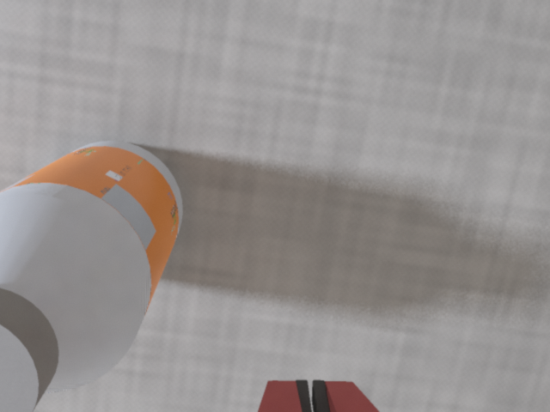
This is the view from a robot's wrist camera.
Input: Say how much deeper the surface at (x=380, y=395) sits than the bottle at (x=43, y=282). Answer in centimeters. Answer in a sentence.
Output: That's about 14.2 cm.
Input: Along the viewing direction, how far away is the surface at (x=371, y=254)? Answer in centimeters. Answer in a sentence.
Output: That's 26.0 cm.
Input: Depth to the surface at (x=74, y=353), please. Answer in centimeters. Answer in a sentence.
Output: The depth is 14.1 cm.
Input: distance camera the surface at (x=246, y=15)
Answer in centimeters. Answer in a sentence.
Output: That's 23.3 cm.
Input: Judging from the image, how far is the bottle at (x=43, y=282) from the surface at (x=246, y=15)? Answer in centimeters. Tell me briefly.
Output: Best guess: 14.1 cm.
Input: Now find how far the surface at (x=380, y=395) is from the surface at (x=371, y=254). Answer in centimeters. Answer in a sentence.
Output: It's about 6.9 cm.
